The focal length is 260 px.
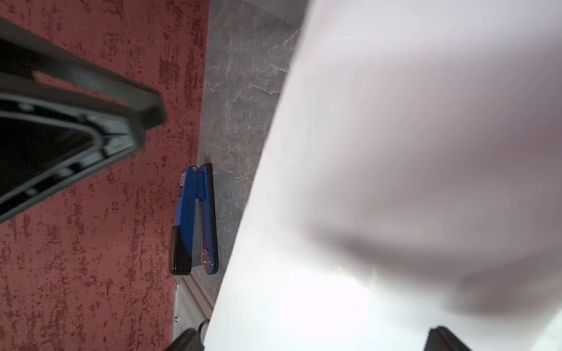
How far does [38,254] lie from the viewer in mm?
456

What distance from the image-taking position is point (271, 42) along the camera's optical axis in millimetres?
298

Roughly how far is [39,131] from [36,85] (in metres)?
0.019

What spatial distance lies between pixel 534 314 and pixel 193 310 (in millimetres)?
509

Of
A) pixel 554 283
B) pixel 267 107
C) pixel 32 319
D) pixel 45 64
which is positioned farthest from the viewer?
pixel 32 319

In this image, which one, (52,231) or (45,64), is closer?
(45,64)

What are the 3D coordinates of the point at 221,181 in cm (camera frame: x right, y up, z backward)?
(-8.4, -0.9, -40.0)

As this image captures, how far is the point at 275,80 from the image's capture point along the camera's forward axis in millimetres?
292

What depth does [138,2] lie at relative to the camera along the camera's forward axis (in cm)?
44.7

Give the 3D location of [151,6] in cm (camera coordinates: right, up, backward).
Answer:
(-19.7, 24.3, -45.5)

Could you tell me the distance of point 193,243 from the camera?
40.3 centimetres

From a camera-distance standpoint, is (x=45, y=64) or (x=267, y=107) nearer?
(x=45, y=64)

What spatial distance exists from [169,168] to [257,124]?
0.280 metres

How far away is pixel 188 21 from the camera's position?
0.487 metres

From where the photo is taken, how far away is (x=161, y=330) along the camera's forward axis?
604 mm

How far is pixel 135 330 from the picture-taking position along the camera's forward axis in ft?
1.876

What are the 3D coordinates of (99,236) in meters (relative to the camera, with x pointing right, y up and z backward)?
(-0.311, -0.101, -0.495)

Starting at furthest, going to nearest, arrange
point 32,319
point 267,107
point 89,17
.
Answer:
point 32,319, point 89,17, point 267,107

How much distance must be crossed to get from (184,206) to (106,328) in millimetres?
334

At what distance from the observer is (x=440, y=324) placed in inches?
5.66

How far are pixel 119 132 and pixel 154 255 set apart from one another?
49.2 cm

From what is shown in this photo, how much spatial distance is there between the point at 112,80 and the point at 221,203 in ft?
0.887

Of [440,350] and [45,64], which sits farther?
[45,64]
